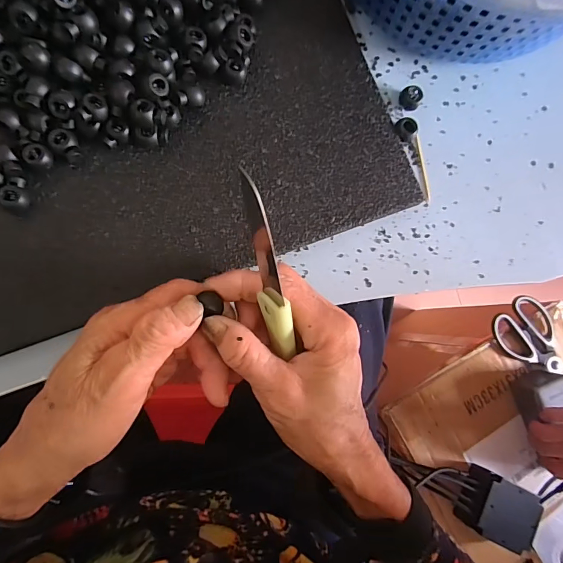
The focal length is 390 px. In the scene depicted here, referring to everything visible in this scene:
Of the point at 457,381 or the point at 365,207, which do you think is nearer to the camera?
the point at 365,207

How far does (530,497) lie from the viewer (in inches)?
19.93

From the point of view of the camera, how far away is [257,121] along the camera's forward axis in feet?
0.940

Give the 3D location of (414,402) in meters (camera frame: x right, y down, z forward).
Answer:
(0.180, 0.164, 0.537)

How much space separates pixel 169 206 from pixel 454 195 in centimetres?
21.5

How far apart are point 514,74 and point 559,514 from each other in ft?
1.898

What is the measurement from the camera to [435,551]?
23.9 centimetres

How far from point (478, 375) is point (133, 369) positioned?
1.688 ft

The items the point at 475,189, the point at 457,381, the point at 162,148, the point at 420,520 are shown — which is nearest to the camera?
the point at 420,520

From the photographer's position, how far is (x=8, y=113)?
251 mm

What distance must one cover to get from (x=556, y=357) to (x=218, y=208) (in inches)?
21.24

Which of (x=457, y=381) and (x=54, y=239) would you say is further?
(x=457, y=381)

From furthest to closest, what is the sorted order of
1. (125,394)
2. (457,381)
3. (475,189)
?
(457,381) > (475,189) > (125,394)

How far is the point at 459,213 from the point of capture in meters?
0.305

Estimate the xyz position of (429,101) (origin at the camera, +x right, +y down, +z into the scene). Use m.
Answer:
(0.117, -0.142, 0.314)

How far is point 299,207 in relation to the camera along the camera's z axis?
11.05 inches

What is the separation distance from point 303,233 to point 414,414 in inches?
14.70

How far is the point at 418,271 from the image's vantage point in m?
0.297

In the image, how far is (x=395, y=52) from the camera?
315 millimetres

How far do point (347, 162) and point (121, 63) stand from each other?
16.5 centimetres

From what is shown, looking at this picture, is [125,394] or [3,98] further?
[3,98]

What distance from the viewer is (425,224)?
11.88 inches

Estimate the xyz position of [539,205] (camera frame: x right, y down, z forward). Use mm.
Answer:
(202, -60, 313)
